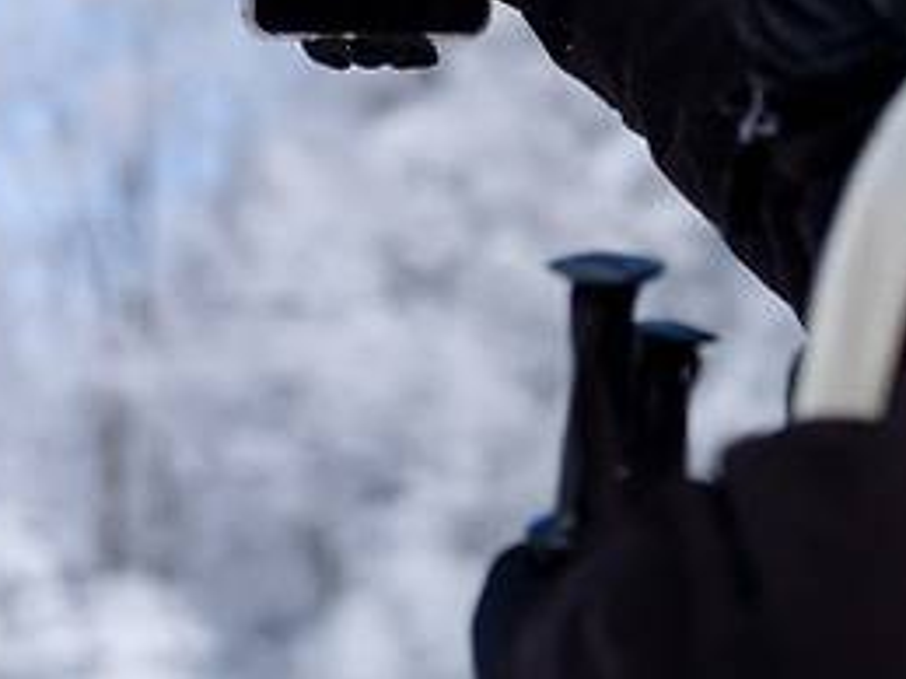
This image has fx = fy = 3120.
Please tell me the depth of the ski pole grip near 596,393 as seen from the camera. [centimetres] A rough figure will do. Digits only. 130
